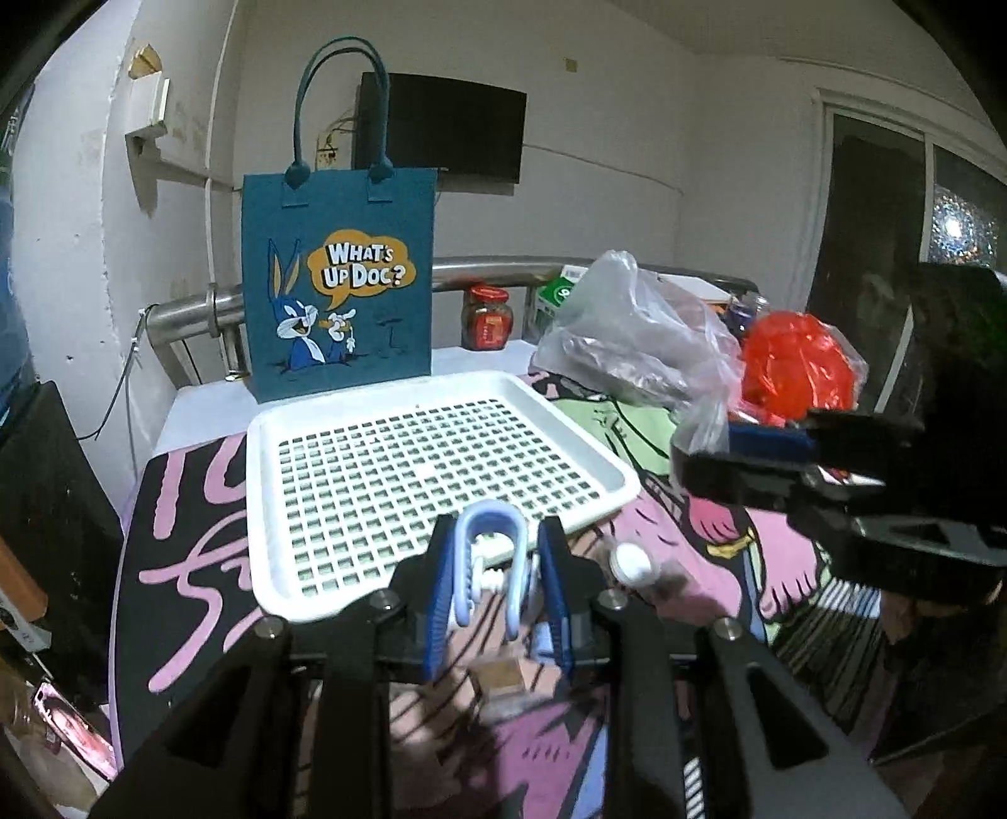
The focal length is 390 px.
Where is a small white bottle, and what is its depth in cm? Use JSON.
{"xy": [632, 564], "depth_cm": 26.3}
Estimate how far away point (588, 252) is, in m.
2.052
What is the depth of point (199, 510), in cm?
27.6
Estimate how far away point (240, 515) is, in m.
0.285
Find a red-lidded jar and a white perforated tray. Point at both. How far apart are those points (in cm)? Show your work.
Red-lidded jar: pixel (486, 318), depth: about 62.0 cm
White perforated tray: pixel (440, 390), depth: about 46.0 cm
Gap across the image: about 14.3 cm
Depth gap = 62.0 - 46.0 = 16.0 cm
Distance = sqrt(gap across the image^2 + depth gap^2) = sqrt(14.3^2 + 16.0^2) = 21.5 cm
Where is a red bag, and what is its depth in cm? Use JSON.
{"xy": [796, 365], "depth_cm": 38.5}
